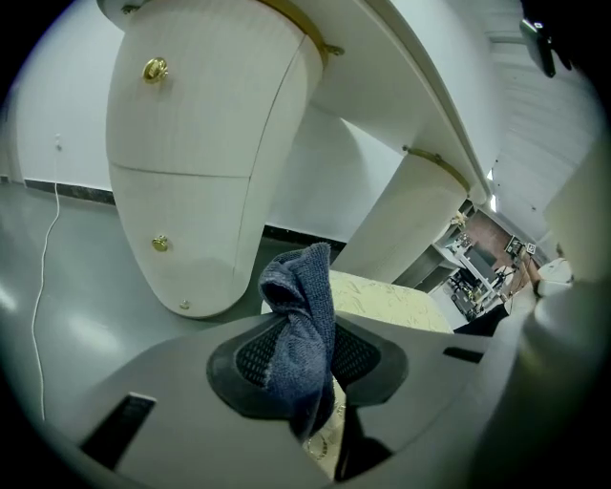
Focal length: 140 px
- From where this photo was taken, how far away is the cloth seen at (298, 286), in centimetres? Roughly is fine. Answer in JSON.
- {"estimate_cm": 9}
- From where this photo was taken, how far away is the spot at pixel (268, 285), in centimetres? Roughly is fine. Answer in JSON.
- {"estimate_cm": 9}
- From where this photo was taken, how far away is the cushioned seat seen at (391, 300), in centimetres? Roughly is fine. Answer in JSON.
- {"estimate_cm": 20}
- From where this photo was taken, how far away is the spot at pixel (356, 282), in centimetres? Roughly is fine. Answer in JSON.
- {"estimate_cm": 20}
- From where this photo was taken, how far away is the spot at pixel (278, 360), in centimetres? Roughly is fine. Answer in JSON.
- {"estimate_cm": 7}
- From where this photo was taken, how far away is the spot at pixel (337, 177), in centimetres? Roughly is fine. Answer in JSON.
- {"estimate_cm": 73}
